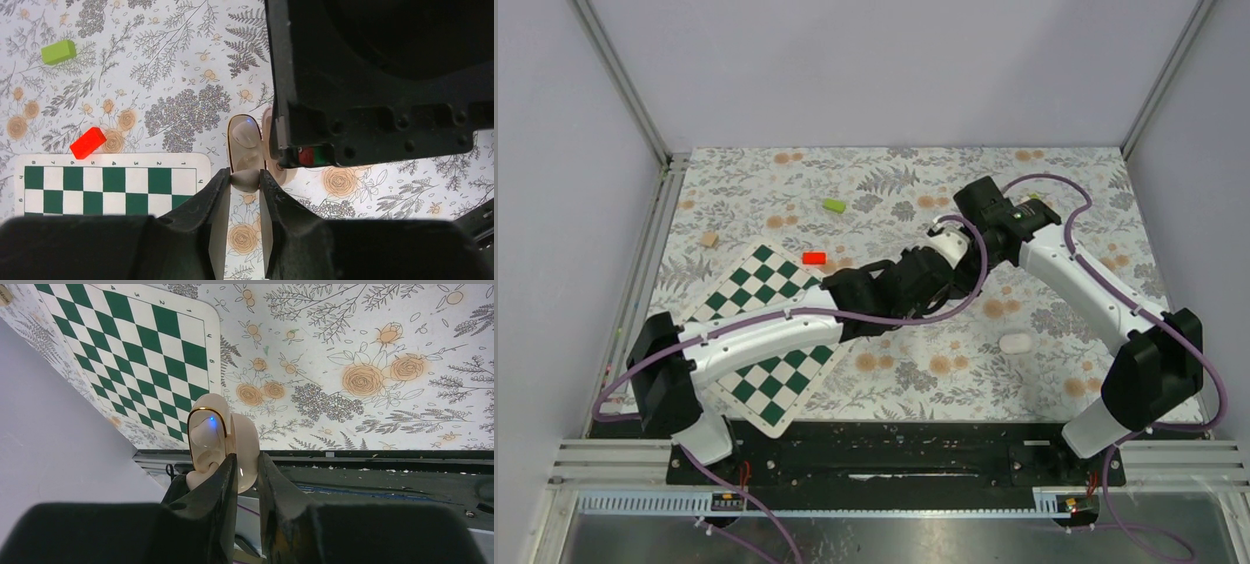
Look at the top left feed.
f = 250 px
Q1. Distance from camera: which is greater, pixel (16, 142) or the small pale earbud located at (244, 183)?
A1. Pixel (16, 142).

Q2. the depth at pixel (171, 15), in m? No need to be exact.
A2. About 0.36 m.

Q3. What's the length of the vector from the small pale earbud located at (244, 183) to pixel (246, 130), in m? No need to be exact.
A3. About 0.03 m.

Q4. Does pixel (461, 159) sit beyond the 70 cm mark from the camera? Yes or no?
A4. No.

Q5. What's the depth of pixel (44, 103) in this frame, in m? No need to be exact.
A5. About 0.40 m.

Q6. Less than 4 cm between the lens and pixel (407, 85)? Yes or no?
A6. No.

